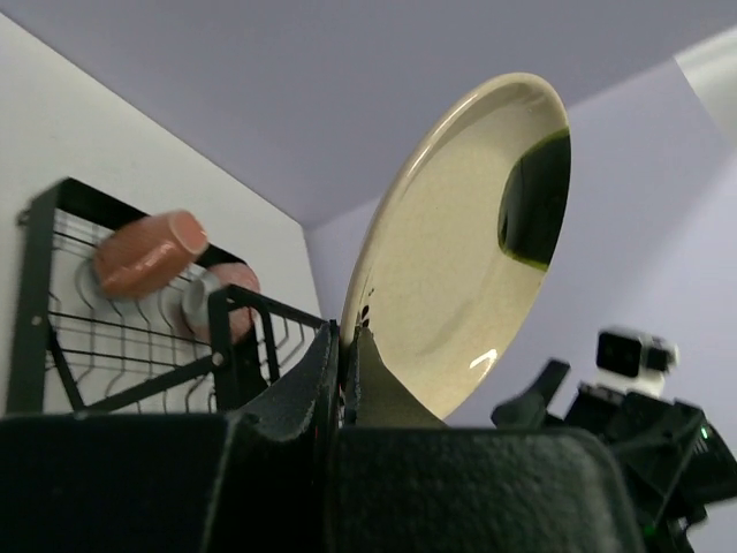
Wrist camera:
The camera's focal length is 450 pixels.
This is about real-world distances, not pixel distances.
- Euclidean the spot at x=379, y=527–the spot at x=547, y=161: 19 cm.
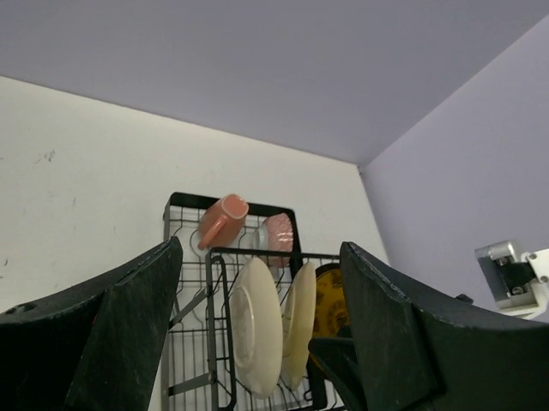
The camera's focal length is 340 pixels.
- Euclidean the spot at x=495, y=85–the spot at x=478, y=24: 16 cm.
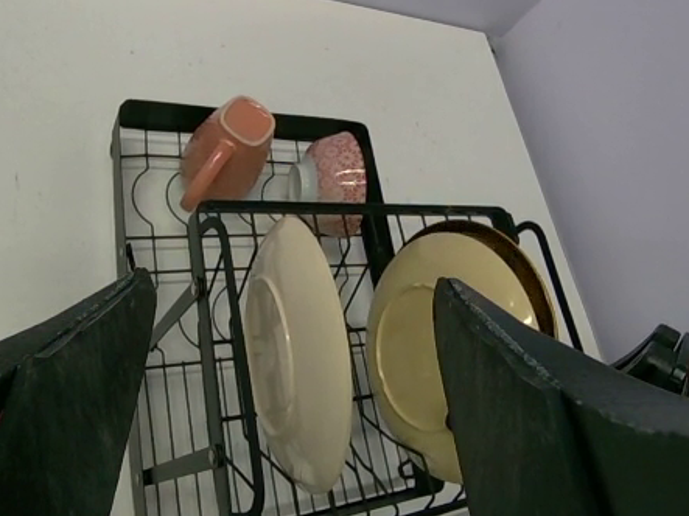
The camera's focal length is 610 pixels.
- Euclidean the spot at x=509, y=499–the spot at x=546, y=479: 2 cm.
